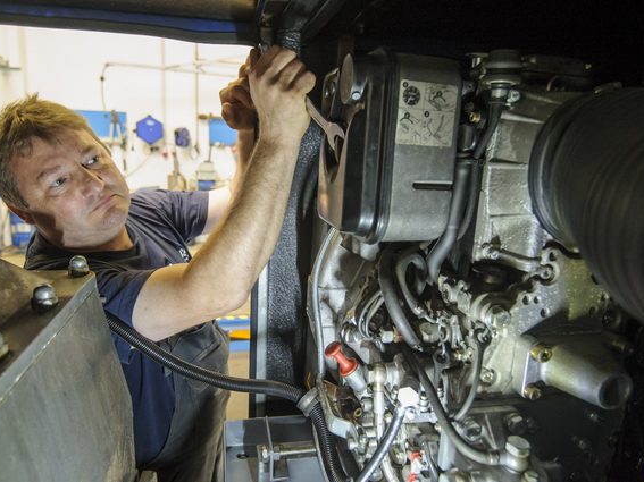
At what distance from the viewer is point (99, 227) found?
1.18m

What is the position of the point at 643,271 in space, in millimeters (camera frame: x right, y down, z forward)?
(273, 26, 369)

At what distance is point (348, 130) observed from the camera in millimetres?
689

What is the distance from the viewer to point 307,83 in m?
0.87

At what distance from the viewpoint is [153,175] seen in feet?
14.1

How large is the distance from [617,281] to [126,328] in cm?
84

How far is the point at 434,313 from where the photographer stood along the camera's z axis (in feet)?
2.54

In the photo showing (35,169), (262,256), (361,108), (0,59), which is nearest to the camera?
(361,108)

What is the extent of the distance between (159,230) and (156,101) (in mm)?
3157

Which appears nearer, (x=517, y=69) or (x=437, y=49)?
(x=517, y=69)

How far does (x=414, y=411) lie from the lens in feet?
2.57

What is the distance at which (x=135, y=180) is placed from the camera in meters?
4.28

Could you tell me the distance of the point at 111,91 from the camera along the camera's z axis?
4.04 m

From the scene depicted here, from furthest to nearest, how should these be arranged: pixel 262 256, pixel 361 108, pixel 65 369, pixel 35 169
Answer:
pixel 35 169 > pixel 262 256 > pixel 361 108 > pixel 65 369

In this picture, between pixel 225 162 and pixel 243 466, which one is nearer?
pixel 243 466

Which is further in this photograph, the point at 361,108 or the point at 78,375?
the point at 361,108

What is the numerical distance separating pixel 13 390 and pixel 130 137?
417cm

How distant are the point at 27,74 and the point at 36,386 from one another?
455cm

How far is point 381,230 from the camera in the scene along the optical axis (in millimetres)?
696

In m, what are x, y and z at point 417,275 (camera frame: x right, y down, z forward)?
(0.18, 0.07, 0.85)

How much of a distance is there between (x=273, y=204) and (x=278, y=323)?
1.57 ft

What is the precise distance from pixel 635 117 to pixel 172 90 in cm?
430

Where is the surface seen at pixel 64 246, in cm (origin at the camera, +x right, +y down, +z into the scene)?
(-70, 2, 119)
